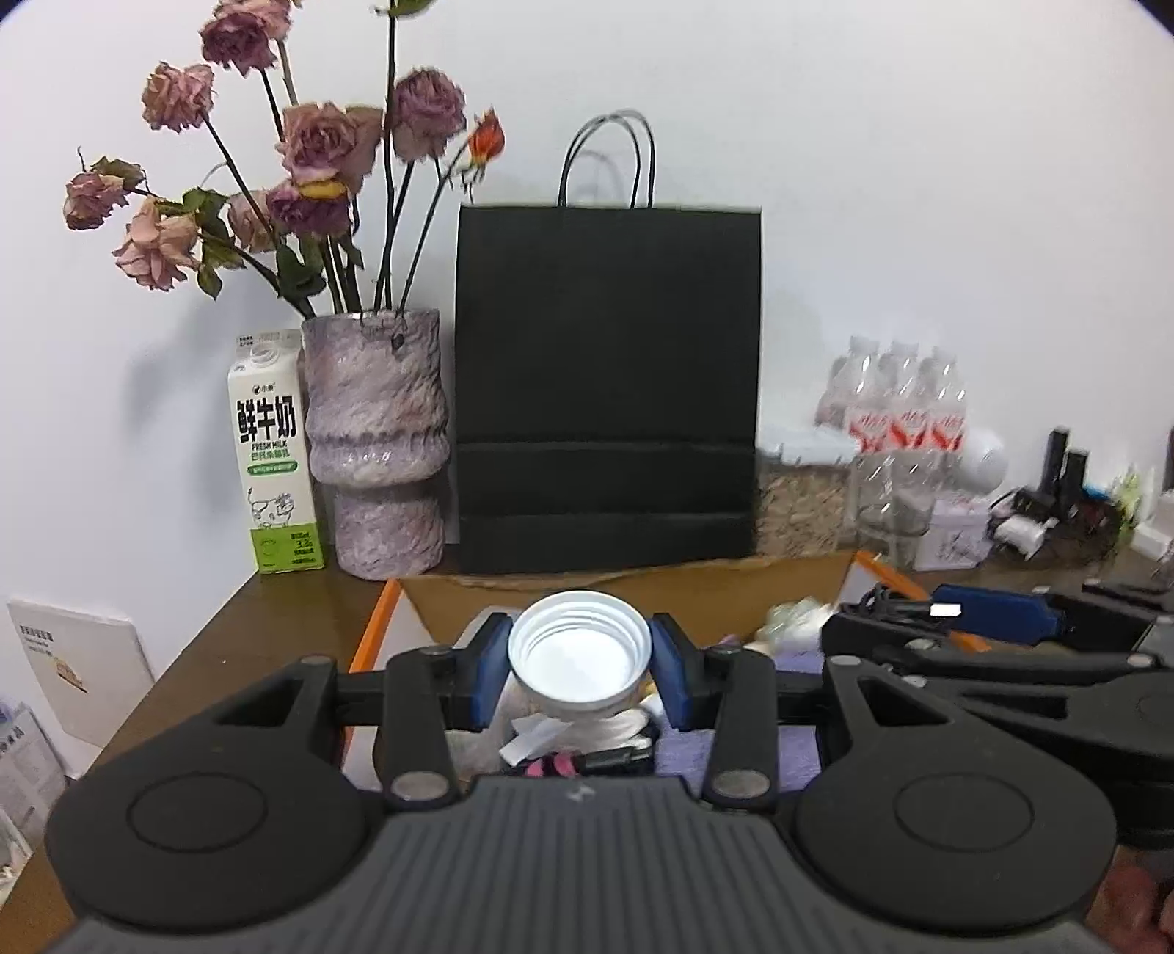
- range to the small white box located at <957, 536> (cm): 47.5
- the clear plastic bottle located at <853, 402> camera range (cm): 52.1
